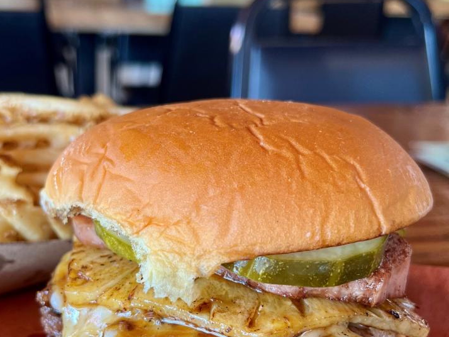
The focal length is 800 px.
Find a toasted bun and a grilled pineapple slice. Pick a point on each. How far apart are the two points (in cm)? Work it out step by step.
Toasted bun: pixel (236, 183), depth ≈ 22.0 cm
Grilled pineapple slice: pixel (219, 301), depth ≈ 22.6 cm
Difference across the image ≈ 3.3 cm
Depth difference = 22.6 - 22.0 = 0.6 cm
Total distance = √(difference across the image² + depth difference²) = √(3.3² + 0.6²) = 3.4 cm
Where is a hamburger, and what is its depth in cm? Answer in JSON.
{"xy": [222, 288], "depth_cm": 23.0}
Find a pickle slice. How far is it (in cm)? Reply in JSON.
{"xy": [315, 265], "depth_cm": 22.2}
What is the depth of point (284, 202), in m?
0.219
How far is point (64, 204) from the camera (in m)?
0.240
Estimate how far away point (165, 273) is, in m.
0.220
